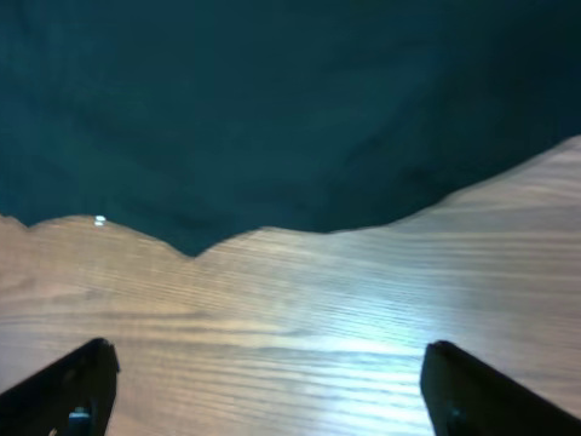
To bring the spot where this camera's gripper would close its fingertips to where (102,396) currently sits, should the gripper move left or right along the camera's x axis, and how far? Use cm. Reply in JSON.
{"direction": "left", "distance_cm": 3.7}

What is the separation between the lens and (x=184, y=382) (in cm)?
30.4

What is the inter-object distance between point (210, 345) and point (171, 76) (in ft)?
0.617

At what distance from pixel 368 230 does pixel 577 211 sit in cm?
9.7

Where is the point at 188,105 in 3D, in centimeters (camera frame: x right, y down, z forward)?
(-6.4, -7.0, 24.1)

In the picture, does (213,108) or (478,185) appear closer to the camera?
(478,185)

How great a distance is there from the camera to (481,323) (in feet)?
0.710

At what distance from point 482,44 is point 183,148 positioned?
0.173m

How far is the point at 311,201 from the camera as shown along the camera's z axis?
229 millimetres

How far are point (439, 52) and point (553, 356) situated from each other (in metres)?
0.164

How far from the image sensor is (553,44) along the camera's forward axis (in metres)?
0.174

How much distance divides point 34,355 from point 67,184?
0.626 feet

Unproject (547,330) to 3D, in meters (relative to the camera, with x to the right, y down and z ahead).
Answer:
(0.131, 0.057, 0.206)

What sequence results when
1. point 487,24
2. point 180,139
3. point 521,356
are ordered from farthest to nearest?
point 180,139
point 521,356
point 487,24

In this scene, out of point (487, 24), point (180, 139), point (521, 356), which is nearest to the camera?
point (487, 24)

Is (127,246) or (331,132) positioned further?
(127,246)

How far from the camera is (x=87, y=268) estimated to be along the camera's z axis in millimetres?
309

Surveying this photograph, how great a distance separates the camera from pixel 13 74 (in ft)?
0.928

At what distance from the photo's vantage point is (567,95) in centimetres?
17.7

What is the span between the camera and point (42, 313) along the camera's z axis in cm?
34.4

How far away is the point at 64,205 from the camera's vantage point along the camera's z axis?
0.978ft

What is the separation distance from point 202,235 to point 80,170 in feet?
0.364

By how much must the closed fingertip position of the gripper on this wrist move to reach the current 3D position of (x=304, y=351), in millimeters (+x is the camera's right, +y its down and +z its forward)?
(14, 53, 164)

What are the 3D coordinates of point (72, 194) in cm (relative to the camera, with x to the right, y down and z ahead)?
(-16.8, -1.8, 29.2)

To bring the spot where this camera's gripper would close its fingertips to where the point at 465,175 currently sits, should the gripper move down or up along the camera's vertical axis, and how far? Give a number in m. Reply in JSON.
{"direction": "up", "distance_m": 0.056}

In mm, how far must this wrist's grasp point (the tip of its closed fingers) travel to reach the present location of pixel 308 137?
149

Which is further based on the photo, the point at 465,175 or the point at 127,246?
the point at 127,246
